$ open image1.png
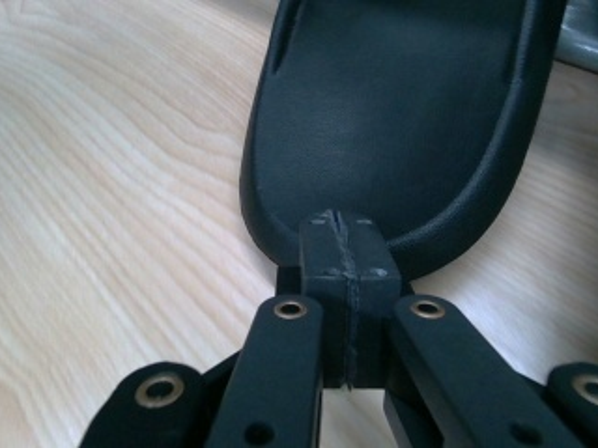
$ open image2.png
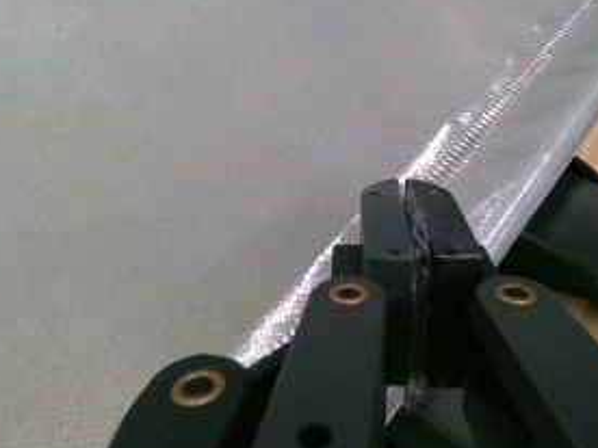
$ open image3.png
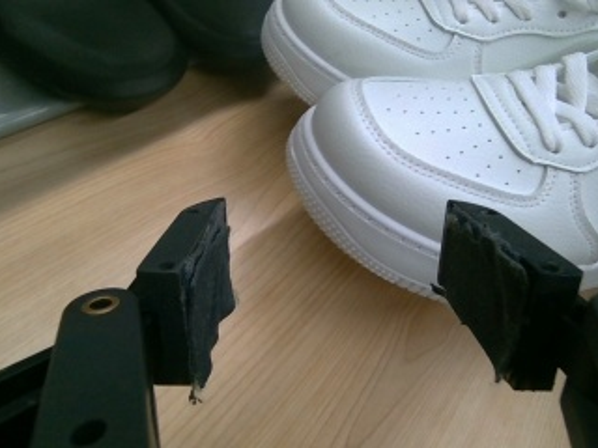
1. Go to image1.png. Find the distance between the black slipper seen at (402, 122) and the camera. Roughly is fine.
0.12 metres
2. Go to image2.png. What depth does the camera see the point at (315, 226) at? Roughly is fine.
0.14 metres
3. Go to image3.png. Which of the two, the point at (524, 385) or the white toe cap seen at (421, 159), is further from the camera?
The white toe cap seen at (421, 159)
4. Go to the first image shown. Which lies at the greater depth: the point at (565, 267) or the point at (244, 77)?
The point at (244, 77)
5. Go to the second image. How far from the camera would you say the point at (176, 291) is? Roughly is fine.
0.12 metres
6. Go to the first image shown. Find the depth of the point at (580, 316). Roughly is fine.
0.11 metres
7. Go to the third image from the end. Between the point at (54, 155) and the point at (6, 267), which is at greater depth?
The point at (54, 155)
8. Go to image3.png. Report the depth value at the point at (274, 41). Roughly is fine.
0.23 metres
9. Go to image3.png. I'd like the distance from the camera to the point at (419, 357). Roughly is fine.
0.23 metres
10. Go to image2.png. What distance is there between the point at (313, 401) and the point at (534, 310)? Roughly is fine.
0.04 metres
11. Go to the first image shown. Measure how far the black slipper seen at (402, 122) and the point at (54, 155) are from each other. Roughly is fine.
0.17 metres
